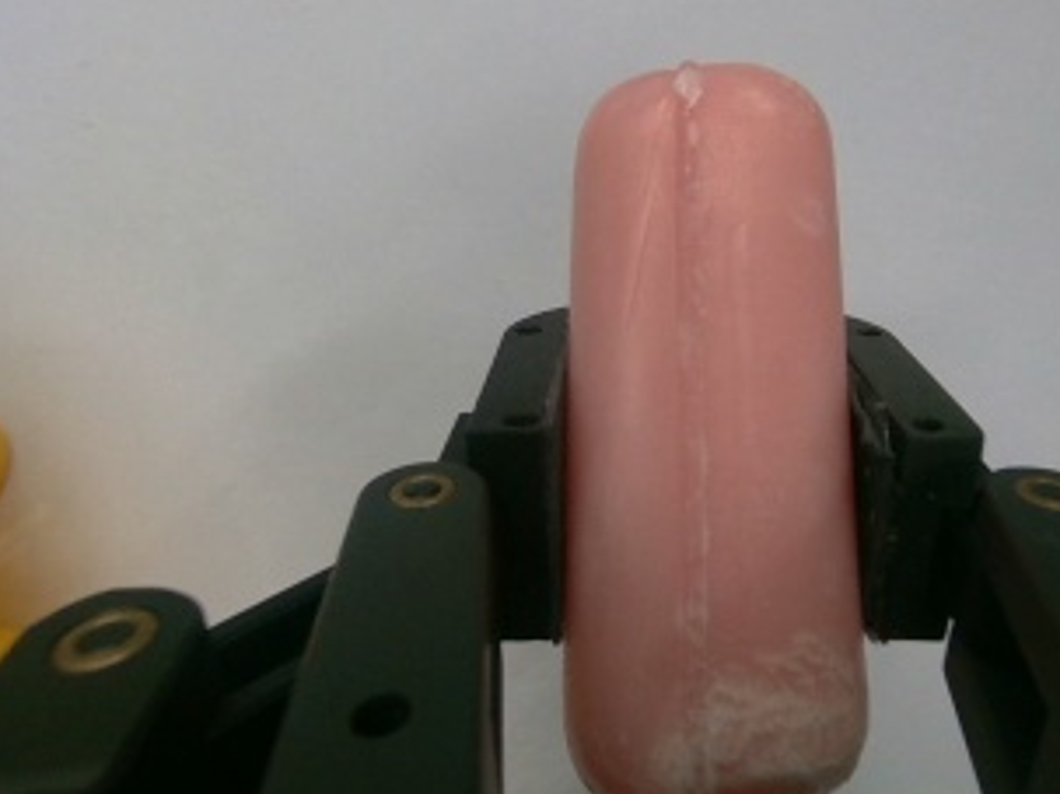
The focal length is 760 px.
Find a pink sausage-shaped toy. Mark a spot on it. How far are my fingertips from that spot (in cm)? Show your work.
Where the fingertips would meet: at (677, 359), depth ≈ 10.8 cm
Pink sausage-shaped toy: at (711, 589), depth ≈ 7.5 cm
Forward = object depth - fingertip depth = 7.5 - 10.8 = -3.3 cm
Right of the fingertips ≈ 0.2 cm
Down from the fingertips ≈ 2.4 cm
Total distance = √(forward² + right² + down²) = √((-3.3)² + 0.2² + 2.4²) = 4.1 cm
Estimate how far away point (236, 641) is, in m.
0.068
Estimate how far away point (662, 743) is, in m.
0.073
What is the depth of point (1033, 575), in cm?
6.4
